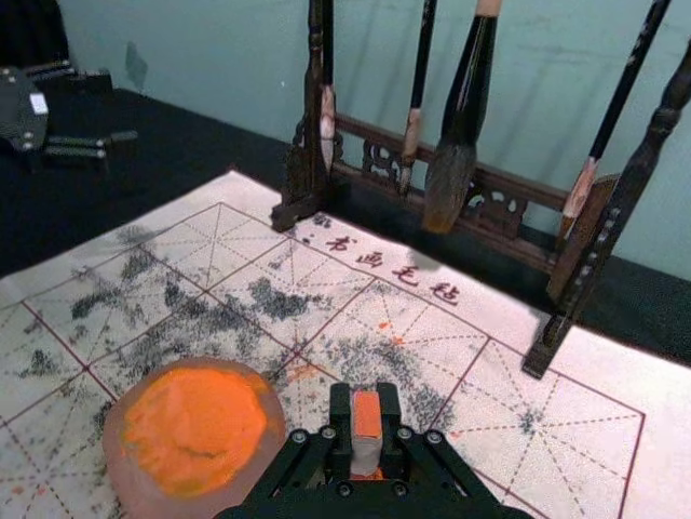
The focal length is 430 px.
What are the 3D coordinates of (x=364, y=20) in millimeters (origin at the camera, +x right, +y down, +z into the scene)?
(22, -243, 429)

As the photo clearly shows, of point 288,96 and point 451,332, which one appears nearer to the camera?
point 451,332

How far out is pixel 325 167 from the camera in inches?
15.24

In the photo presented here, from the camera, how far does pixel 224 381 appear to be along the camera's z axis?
0.839 feet

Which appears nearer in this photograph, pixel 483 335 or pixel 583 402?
pixel 583 402

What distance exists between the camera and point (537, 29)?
1.130ft

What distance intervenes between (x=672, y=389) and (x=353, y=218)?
11.16 inches

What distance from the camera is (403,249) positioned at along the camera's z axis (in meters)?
0.387

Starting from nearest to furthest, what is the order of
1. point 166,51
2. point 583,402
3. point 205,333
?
point 583,402 < point 205,333 < point 166,51

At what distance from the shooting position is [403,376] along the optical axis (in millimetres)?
281

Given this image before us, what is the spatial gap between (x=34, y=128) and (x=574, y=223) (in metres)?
0.359

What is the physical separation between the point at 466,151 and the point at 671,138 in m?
0.183

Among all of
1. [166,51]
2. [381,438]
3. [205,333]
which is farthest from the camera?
[166,51]

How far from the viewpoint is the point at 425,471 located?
12.9 centimetres

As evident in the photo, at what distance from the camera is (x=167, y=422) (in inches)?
9.28

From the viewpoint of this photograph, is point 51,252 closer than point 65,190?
Yes

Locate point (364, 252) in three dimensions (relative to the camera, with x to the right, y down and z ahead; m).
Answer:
(0.020, -0.007, 0.385)

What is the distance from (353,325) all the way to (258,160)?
0.296 meters

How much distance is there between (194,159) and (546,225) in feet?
1.346

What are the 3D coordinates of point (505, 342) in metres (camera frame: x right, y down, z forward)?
(0.117, 0.059, 0.303)

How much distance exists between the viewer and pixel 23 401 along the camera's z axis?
26.2cm

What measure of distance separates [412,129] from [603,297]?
8.13 inches

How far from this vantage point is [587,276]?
9.99 inches
